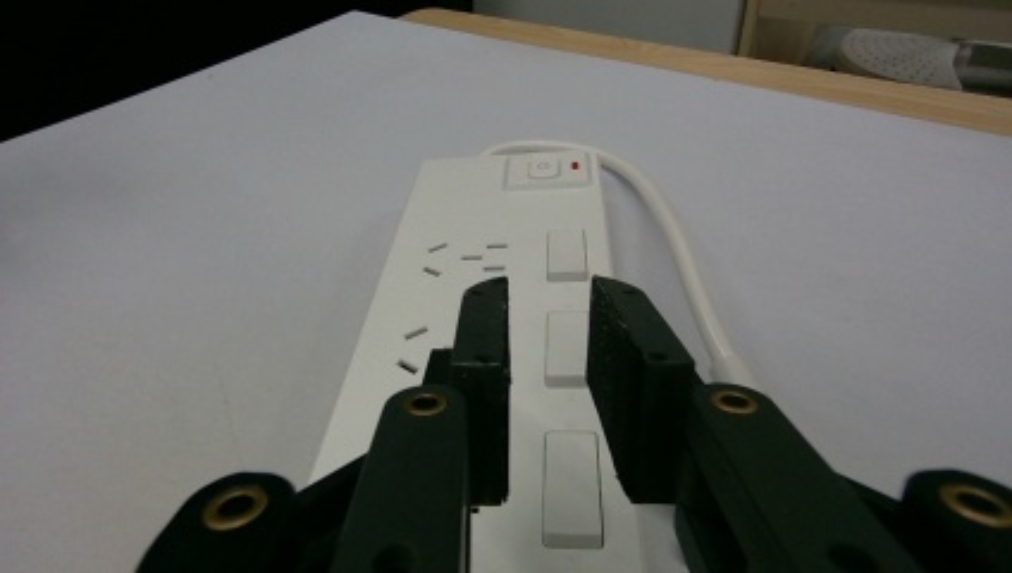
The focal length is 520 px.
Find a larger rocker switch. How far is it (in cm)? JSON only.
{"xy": [571, 509], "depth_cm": 12.3}
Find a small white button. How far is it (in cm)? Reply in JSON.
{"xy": [566, 321], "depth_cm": 16.7}
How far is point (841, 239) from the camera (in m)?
0.22
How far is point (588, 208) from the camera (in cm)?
21.0
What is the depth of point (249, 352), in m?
0.21
